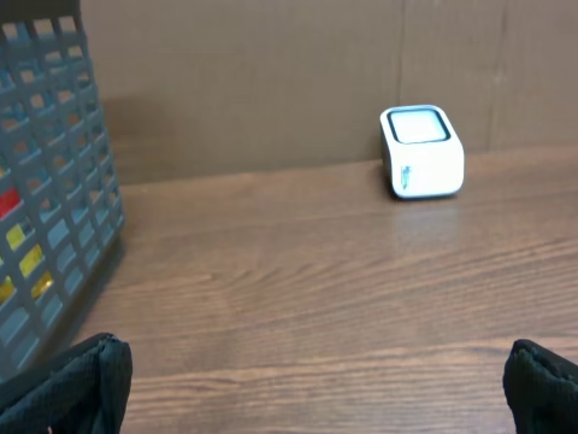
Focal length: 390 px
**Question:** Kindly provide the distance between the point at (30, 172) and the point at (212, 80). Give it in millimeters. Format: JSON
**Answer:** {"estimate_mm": 347}

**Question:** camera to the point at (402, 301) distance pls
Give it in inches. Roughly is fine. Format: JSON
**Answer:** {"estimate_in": 13}

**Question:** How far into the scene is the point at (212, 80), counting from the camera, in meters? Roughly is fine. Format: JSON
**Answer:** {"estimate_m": 0.58}

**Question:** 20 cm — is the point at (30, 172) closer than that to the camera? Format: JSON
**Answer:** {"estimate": false}

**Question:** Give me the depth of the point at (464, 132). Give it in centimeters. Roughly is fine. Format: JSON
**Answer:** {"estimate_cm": 60}

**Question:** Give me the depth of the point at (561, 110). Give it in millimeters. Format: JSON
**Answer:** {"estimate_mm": 578}

